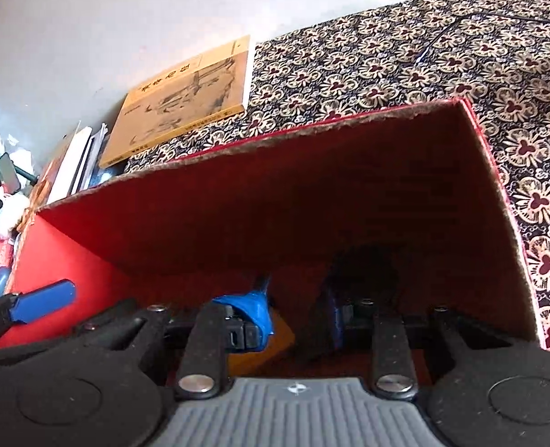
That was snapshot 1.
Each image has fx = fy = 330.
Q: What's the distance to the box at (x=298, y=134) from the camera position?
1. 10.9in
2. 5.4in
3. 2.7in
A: 2
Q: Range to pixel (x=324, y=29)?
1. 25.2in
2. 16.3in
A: 2
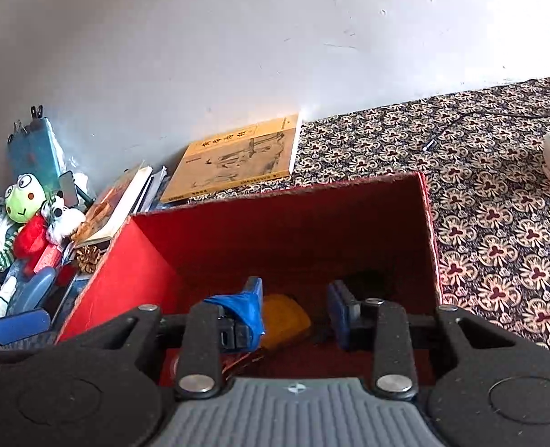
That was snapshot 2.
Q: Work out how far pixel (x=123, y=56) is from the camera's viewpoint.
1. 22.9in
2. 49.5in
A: 1
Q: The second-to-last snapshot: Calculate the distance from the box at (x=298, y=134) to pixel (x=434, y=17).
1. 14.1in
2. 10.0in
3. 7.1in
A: 1
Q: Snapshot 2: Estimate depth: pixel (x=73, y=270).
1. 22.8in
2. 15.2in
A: 1
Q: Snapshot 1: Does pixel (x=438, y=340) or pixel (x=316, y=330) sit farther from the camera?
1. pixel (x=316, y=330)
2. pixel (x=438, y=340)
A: 1
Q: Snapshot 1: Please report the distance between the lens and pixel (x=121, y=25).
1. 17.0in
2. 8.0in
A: 1
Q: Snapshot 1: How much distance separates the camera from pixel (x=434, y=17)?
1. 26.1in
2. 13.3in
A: 2
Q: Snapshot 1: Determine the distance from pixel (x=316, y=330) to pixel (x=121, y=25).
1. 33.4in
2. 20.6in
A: 2
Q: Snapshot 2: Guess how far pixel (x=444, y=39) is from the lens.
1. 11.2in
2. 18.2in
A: 2
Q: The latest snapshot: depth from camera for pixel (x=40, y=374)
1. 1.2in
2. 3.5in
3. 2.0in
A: 3
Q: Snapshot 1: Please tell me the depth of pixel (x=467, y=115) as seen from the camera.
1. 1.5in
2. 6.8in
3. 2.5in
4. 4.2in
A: 4
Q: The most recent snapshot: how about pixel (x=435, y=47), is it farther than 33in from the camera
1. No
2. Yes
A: 1
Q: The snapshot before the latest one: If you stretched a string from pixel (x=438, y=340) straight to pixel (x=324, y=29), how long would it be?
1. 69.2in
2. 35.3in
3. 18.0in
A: 3
